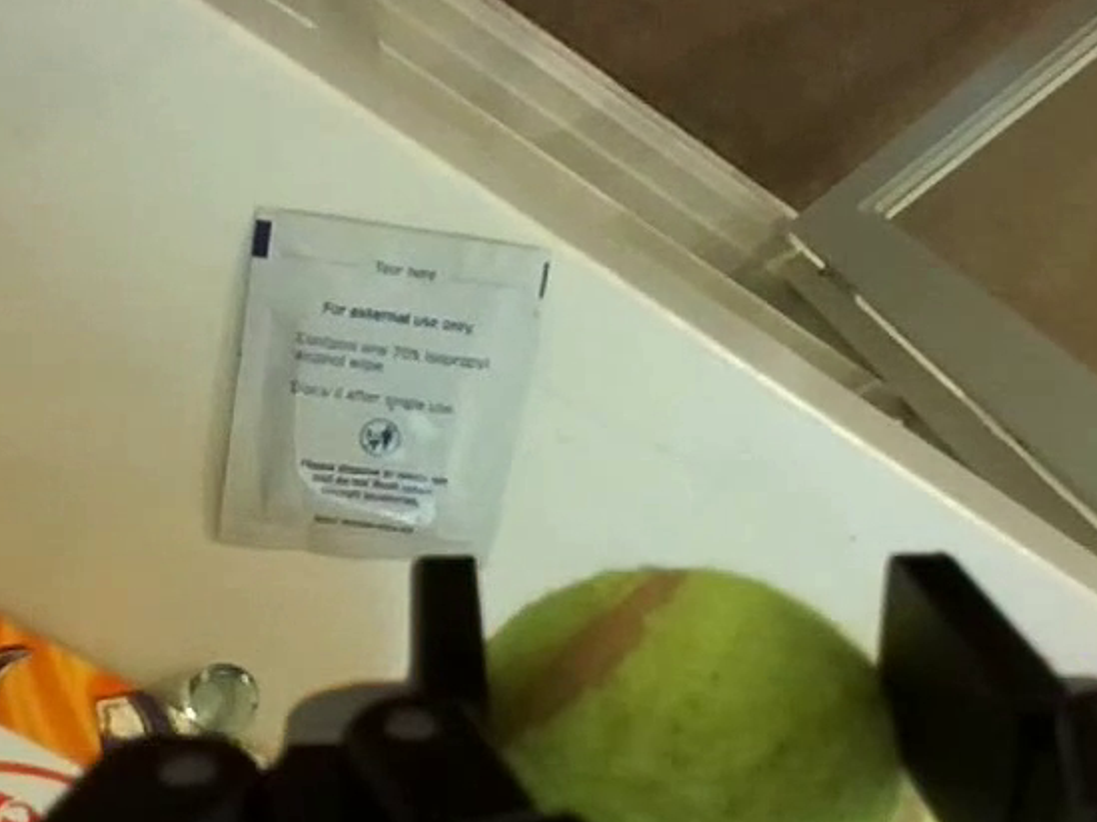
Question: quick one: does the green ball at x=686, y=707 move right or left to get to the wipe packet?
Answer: left

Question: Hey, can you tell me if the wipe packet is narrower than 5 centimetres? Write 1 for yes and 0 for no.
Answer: 0

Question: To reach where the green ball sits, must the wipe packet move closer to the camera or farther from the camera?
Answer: closer

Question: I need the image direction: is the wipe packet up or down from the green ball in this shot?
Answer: up

